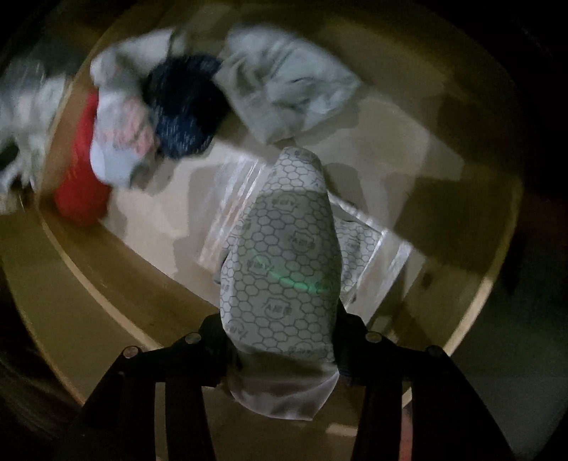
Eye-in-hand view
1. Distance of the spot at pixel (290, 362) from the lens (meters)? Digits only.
0.086
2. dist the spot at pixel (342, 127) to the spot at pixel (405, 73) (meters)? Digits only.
0.086
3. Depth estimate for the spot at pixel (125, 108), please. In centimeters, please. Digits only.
10.8
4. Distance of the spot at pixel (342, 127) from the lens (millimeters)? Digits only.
142
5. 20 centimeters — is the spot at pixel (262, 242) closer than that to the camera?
yep
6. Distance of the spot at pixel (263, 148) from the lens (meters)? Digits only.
0.153
